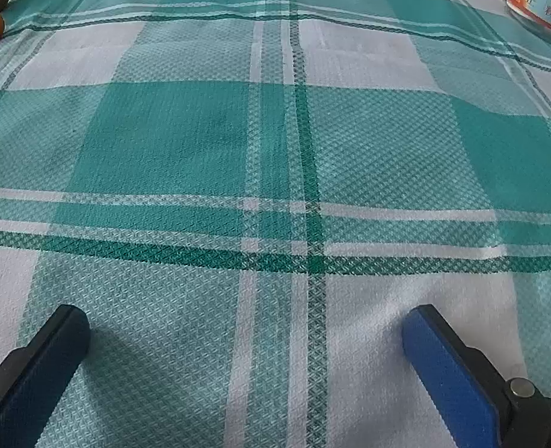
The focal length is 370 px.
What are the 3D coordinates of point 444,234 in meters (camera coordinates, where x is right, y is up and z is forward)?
(0.064, -0.005, 0.131)

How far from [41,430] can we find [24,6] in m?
0.347

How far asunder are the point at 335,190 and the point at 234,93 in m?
0.071

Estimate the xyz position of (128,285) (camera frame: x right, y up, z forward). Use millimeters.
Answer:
(-48, -21, 114)

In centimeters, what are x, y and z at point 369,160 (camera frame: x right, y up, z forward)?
(3.9, 2.6, 14.9)

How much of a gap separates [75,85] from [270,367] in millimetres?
170

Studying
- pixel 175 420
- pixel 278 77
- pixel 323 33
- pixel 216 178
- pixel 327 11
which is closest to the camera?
pixel 175 420

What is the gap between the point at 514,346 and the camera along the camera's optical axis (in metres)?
0.108

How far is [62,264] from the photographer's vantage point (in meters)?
0.115

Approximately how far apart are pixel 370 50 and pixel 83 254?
18.7 centimetres

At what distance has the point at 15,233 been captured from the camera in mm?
119

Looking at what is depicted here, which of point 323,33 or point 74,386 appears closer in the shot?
point 74,386

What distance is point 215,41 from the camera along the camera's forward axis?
194mm

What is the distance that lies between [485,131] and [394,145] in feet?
0.191

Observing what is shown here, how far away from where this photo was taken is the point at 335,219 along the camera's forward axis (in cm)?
13.3

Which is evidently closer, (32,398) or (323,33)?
(32,398)

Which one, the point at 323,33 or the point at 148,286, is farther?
the point at 323,33

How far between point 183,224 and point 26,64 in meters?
0.170

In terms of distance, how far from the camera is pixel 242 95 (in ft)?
0.551

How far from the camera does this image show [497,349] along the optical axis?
107 mm

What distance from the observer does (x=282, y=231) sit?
0.422 feet

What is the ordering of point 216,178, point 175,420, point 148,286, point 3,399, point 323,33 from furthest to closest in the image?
point 323,33, point 216,178, point 148,286, point 175,420, point 3,399

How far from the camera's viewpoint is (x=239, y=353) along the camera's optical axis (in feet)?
0.347
